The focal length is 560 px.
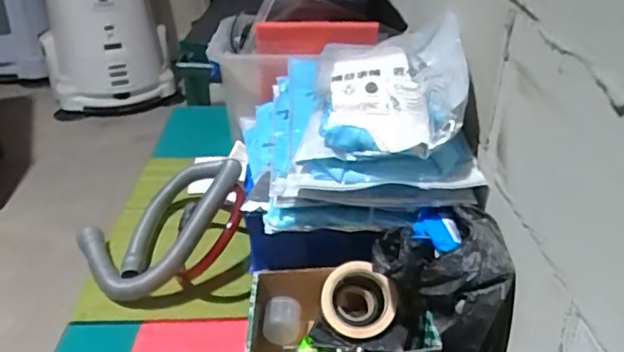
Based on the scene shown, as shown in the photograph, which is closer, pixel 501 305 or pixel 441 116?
pixel 501 305

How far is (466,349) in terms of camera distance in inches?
27.39

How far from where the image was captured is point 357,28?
127.5cm

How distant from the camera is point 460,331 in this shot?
68.4cm

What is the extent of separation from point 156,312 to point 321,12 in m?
0.777

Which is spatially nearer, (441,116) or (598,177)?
(598,177)

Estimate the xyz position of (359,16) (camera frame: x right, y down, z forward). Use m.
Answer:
(0.111, -0.373, 1.306)

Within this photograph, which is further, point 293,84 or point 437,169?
point 293,84

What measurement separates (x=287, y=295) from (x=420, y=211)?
23.1 centimetres

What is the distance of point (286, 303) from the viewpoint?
819 millimetres

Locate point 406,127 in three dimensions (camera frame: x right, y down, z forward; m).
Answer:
(0.133, -0.068, 0.773)

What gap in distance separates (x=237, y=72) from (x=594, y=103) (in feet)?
3.030

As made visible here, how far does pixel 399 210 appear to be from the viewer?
2.655 feet

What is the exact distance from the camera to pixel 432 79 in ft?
2.543

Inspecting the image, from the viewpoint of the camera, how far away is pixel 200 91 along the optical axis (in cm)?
175.0

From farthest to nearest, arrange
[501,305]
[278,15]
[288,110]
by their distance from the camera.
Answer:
[278,15] > [288,110] > [501,305]

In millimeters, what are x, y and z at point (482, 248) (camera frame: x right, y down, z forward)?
(211, 90, 679)

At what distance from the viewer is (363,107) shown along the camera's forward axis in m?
0.778

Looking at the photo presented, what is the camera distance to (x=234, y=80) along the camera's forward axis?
1313mm

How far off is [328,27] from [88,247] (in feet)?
2.185

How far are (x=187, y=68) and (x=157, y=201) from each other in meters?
0.766

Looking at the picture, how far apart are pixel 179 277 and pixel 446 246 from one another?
44.4cm

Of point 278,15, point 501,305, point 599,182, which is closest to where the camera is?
point 599,182
